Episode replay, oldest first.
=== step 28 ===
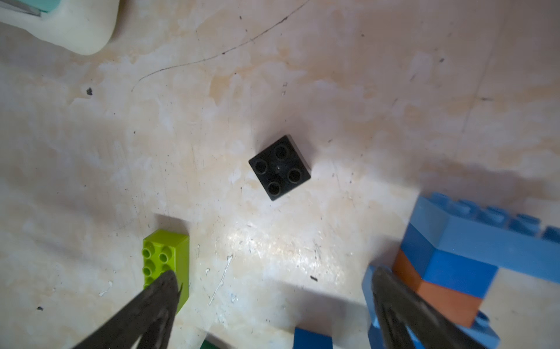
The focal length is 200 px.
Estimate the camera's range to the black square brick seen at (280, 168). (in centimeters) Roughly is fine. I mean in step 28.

13

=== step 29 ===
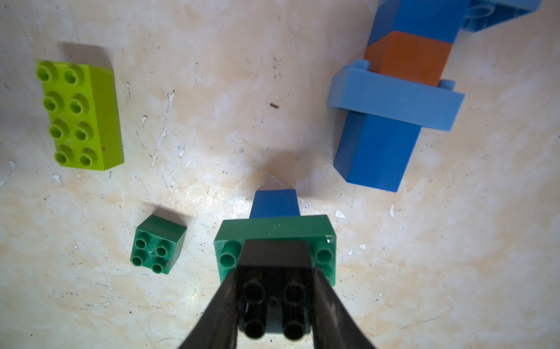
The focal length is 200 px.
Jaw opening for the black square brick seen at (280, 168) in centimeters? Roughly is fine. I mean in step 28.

3

